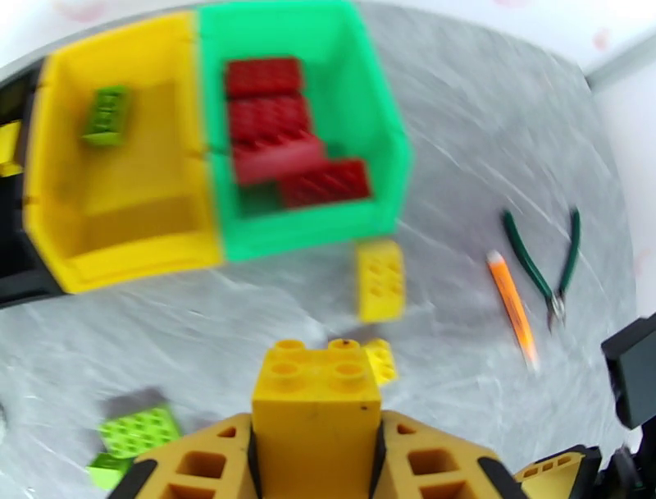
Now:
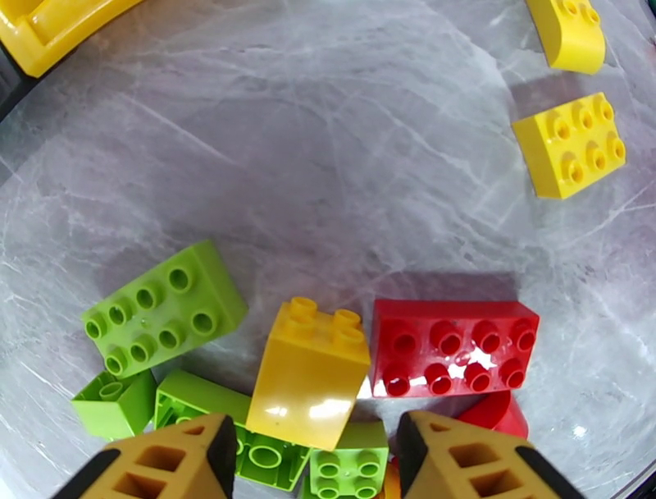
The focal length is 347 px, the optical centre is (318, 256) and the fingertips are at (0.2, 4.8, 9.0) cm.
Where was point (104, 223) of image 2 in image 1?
[109, 380]
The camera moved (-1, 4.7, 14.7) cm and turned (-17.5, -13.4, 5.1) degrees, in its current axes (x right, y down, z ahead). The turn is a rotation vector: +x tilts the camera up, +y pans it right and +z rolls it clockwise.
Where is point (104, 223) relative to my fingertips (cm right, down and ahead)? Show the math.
Match in image 1: (109, 380)
Lens distortion: too large to triangulate
Depth by eye ≈ 12.5 cm
Right of the camera ≈ -9.1 cm
Down from the camera ≈ -1.4 cm
Offset = (right, down, depth) − fingertips = (-9.1, -1.4, 12.5) − (0.2, 4.8, 9.0) = (-9.3, -6.2, 3.5) cm
Between the fingers? no
